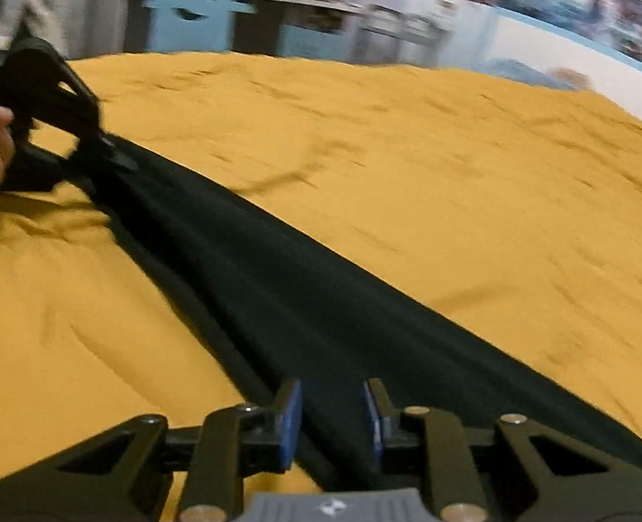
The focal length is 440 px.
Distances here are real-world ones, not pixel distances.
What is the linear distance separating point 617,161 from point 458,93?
1.723ft

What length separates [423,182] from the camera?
1.924ft

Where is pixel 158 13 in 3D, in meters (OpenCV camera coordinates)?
(-0.758, -1.146, 1.721)

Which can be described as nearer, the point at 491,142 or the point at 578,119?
the point at 491,142

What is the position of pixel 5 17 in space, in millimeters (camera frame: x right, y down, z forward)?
(-1441, -1120, 1391)

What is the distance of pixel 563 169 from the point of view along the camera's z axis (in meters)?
0.938

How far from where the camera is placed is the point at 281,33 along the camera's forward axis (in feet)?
7.263

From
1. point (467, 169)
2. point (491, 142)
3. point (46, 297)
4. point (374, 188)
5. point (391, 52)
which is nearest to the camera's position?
point (46, 297)

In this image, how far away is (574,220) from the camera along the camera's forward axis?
0.634 metres

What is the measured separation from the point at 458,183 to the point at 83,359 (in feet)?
1.805

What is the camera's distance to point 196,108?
0.648 m

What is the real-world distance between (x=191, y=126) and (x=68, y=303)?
0.406m

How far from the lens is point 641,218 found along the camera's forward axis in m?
0.772

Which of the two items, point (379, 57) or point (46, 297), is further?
point (379, 57)

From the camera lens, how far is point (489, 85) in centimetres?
123.4

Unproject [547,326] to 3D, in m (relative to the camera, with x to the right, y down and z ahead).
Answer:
(0.201, 0.057, 0.353)

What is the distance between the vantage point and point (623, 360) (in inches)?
12.95

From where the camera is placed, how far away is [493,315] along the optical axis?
0.355 m

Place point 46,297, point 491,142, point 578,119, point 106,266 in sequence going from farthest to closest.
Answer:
point 578,119
point 491,142
point 106,266
point 46,297

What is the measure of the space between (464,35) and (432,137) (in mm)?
1504

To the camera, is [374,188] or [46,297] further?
[374,188]

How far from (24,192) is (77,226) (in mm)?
71

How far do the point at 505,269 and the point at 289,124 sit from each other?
1.320ft
